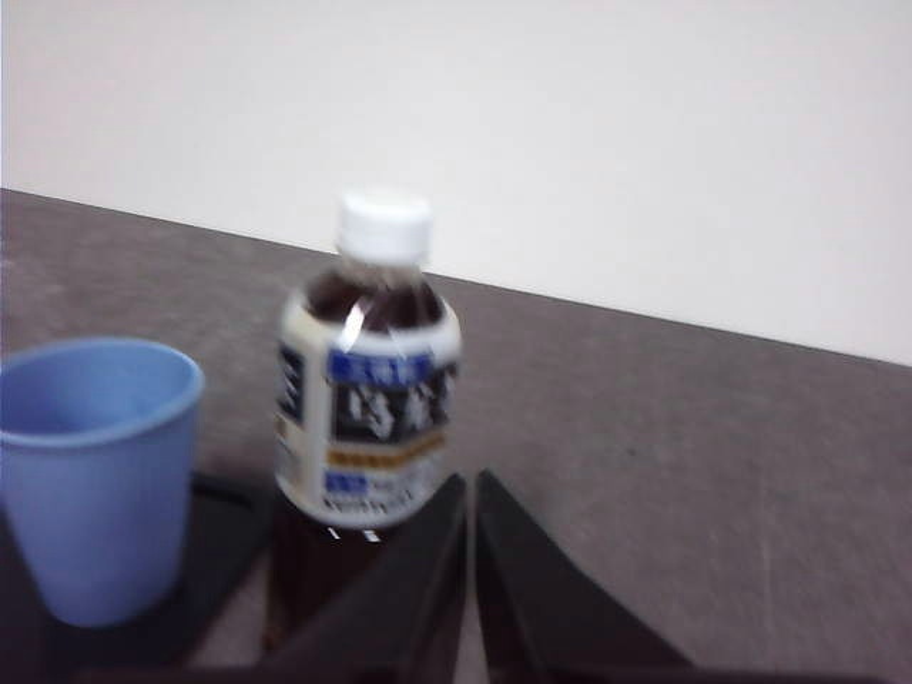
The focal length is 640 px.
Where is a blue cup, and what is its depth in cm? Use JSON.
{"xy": [96, 409], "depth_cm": 30.1}
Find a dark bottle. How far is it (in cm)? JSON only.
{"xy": [368, 338], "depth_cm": 19.8}
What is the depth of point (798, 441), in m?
0.521
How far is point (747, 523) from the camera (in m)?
0.415
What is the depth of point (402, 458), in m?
0.213
